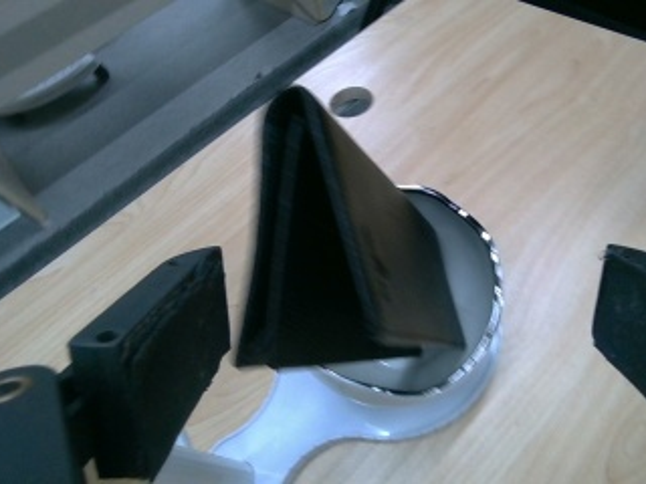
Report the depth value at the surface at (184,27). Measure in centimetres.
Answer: 178.2 centimetres
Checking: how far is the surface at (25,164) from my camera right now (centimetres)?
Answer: 153.8 centimetres
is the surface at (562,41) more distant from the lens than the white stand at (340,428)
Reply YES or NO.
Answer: YES
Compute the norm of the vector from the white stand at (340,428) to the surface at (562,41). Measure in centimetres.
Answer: 45.7 centimetres
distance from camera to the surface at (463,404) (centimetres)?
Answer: 28.1 centimetres
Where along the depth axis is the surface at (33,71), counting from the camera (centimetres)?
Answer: 113.7 centimetres
